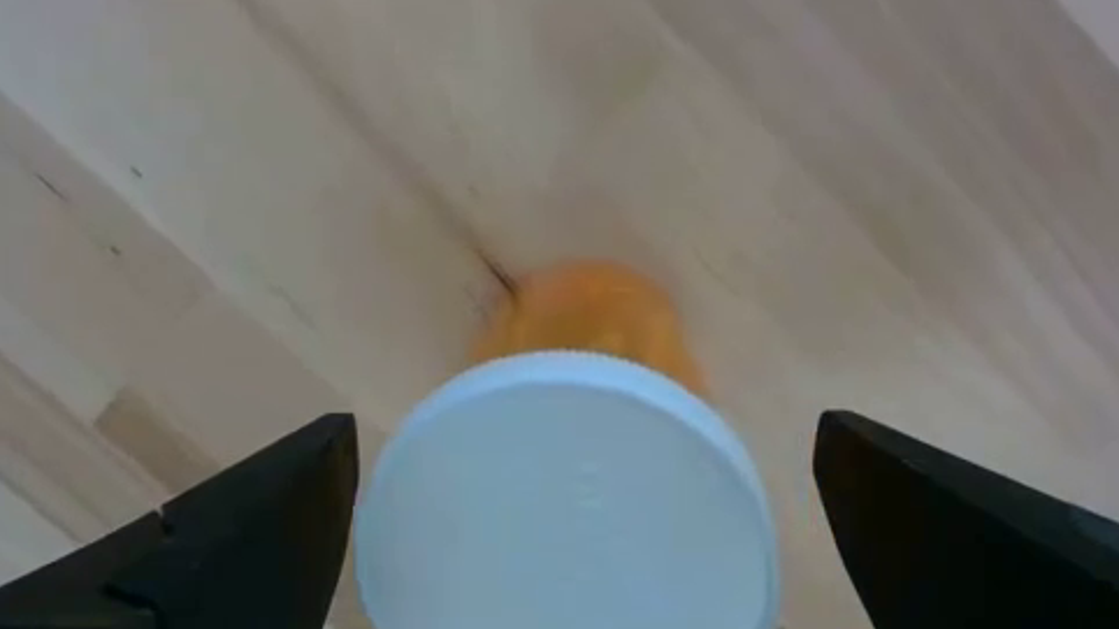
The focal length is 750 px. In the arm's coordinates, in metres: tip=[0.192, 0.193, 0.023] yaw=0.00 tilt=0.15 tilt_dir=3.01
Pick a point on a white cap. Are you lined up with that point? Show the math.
White cap: pixel (567, 537)
Going straight down, the gripper lands at: (606, 451)
Error right in the image ~ -0.003 m
Error up in the image ~ 0.003 m
Image right, in the arm's axes = (cos(yaw), sin(yaw)) = (cos(0.00), sin(0.00)) = (1.000, 0.000)
Image up, in the arm's axes = (-sin(yaw), cos(yaw)) = (0.000, 1.000)
Move = error right * image right + error up * image up = -0.003 * (1.000, 0.000) + 0.003 * (0.000, 1.000) = (-0.003, 0.003) m
Goal = tip + move = (0.192, 0.193) + (-0.003, 0.003) = (0.189, 0.196) m
Length of the move = sqrt((-0.003)**2 + 0.003**2) = 0.004 m
Lined up (within 0.02 m)? 0.004 < 0.02, so yes
